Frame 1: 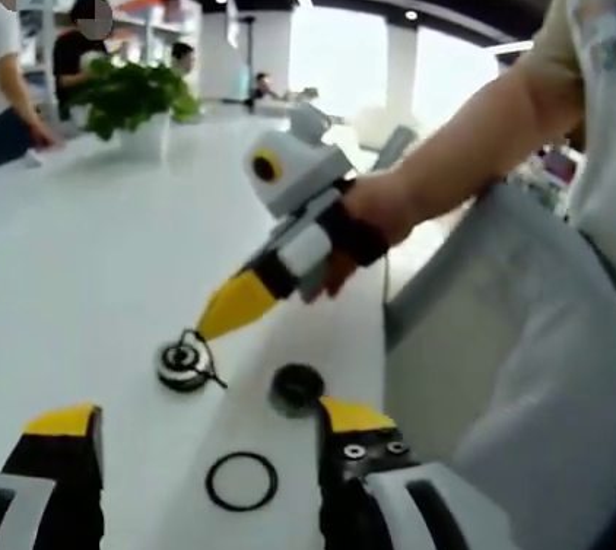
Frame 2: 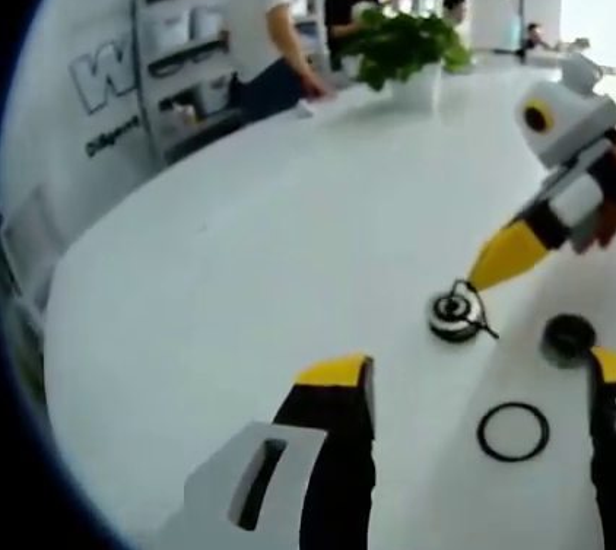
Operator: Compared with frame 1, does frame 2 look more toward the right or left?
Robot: left
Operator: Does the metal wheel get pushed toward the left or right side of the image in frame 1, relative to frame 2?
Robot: left
